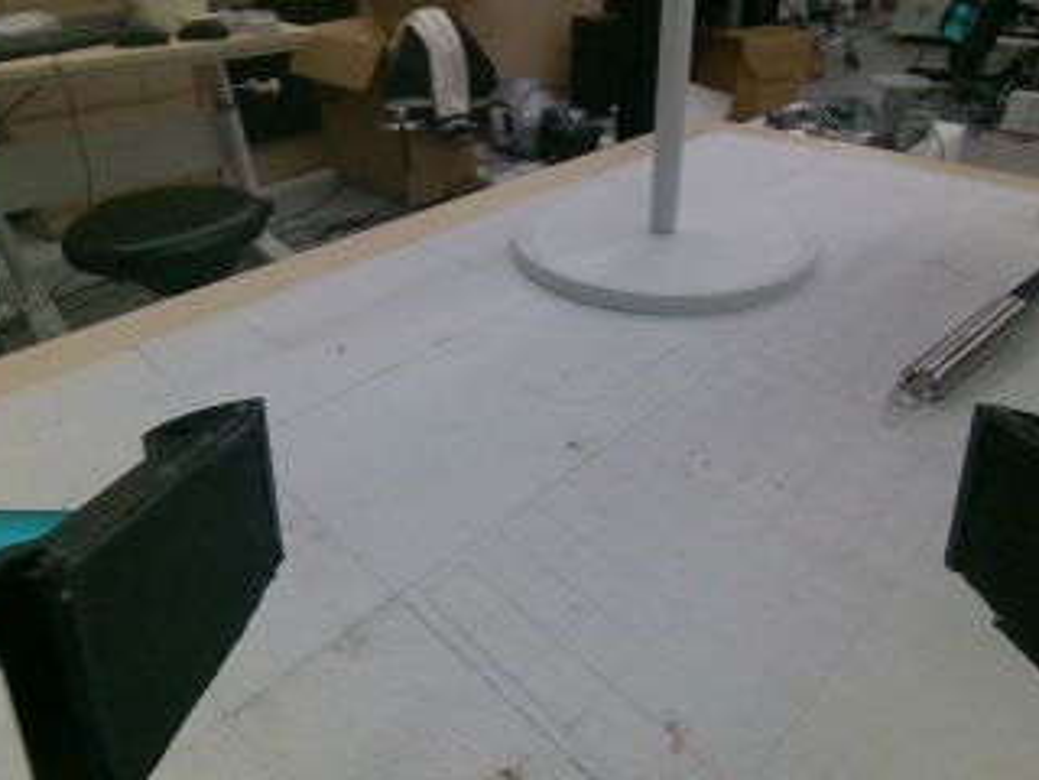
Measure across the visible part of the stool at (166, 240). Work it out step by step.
Real span ≈ 28.1 cm
Endpoints: (63, 240), (251, 240)
Apparent span = 251 - 63 = 188 px
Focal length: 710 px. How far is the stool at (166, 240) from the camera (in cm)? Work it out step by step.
Distance from the camera = focal length × real span / apparent span = 710 × 28.1 / 188 = 106.1 cm
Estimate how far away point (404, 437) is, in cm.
33.3
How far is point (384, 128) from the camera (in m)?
2.231
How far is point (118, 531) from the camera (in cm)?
5.7
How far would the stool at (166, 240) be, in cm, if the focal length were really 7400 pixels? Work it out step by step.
Distance from the camera = focal length × real span / apparent span = 7400 × 28.1 / 188 = 1106.1 cm
